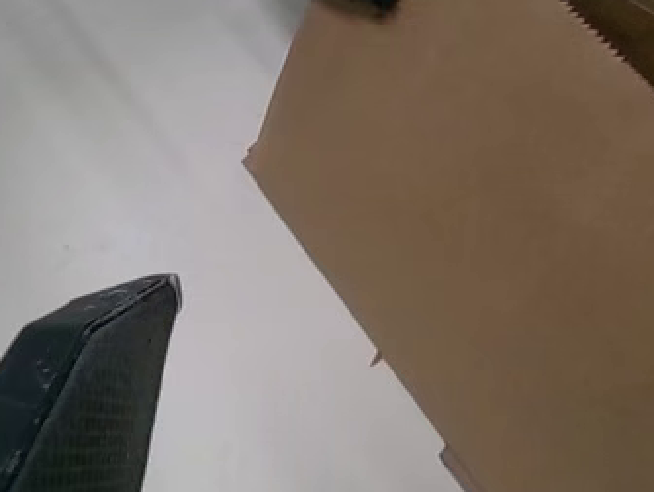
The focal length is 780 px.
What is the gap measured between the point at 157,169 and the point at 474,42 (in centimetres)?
16.1

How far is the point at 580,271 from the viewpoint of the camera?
0.664ft

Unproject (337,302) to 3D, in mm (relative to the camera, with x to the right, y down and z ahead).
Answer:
(5, 22, 302)

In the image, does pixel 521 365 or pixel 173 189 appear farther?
pixel 173 189

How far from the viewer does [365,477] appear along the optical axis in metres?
0.27

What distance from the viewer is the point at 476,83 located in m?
0.22

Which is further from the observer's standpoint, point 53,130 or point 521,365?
point 53,130

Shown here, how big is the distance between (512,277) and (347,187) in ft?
0.26

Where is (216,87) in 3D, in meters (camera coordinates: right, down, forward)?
(-0.050, -0.072, 0.349)

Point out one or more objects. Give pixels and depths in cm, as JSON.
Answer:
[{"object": "bag", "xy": [539, 236], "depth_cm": 21.2}]

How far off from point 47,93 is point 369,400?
195 mm

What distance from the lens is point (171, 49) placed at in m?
0.36

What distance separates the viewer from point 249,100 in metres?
0.35

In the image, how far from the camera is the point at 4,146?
330 mm

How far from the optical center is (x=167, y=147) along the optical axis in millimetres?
333

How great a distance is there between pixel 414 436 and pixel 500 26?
14.7cm

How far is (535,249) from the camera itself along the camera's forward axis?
0.703 feet
